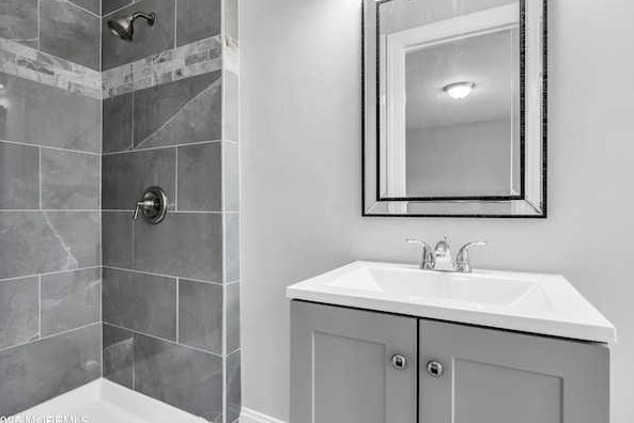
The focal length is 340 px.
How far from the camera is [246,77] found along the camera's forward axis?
1579mm

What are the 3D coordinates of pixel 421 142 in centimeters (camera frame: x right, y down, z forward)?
(38, -25, 122)

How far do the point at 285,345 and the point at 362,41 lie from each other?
4.22ft

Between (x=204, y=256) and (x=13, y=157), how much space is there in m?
0.96

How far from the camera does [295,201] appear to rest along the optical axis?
1461mm

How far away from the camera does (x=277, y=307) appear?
1503 mm

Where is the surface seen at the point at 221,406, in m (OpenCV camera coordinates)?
(-0.41, 0.85, 1.48)

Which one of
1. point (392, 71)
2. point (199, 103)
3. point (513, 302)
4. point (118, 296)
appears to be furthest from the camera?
point (118, 296)

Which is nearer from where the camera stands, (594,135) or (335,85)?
(594,135)

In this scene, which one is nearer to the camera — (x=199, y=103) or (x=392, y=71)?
(x=392, y=71)

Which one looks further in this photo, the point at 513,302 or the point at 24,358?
the point at 24,358

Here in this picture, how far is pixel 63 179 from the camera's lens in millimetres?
1722

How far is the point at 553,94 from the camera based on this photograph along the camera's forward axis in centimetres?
104

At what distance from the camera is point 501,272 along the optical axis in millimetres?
1069

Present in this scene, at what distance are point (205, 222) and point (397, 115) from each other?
0.93 metres

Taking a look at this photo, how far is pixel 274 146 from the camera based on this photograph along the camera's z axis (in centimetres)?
151

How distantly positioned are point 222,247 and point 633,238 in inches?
55.6

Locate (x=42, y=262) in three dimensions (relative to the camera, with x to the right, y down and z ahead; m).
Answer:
(-1.31, 0.24, 1.65)

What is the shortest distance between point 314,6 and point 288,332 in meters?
1.37

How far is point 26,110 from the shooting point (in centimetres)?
159

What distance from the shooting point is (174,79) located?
1.60 metres

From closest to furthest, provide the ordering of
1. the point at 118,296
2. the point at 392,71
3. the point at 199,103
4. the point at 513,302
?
the point at 513,302 < the point at 392,71 < the point at 199,103 < the point at 118,296

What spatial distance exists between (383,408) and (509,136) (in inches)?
35.0
